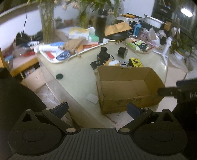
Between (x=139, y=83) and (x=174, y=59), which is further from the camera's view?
(x=174, y=59)

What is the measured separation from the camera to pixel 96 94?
307 millimetres

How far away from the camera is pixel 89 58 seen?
17.90 inches

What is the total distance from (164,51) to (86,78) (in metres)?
0.66

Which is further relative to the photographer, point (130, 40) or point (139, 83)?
point (130, 40)

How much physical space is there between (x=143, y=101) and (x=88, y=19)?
62.1 cm

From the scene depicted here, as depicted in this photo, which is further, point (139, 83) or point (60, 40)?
point (60, 40)

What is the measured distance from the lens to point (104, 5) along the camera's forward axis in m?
0.57

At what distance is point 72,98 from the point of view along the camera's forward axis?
0.29 metres

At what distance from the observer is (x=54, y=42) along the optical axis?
48.3 centimetres

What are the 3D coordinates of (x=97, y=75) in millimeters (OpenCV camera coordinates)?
(-1, -20, 271)

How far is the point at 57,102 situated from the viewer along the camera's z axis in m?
0.70

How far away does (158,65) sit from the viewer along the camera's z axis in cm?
51.1

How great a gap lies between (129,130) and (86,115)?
0.24 metres

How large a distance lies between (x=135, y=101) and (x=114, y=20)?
0.81m

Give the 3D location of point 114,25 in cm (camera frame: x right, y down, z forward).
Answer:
(13.1, -42.8, 59.1)

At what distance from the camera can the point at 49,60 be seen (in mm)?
378
